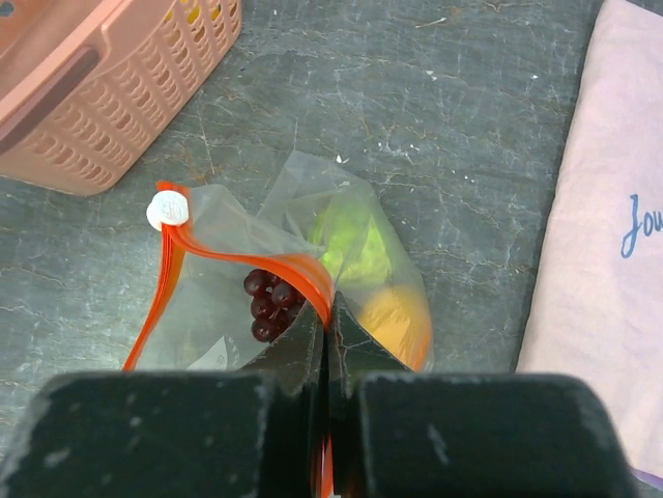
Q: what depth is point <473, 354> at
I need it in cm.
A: About 37.4cm.
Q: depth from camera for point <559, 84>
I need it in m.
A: About 0.410m.
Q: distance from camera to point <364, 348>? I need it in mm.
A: About 92mm.
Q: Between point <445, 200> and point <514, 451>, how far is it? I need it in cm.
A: About 37.4cm.
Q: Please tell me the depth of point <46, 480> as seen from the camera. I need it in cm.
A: About 2.9cm.
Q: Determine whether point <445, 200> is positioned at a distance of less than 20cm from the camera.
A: No.
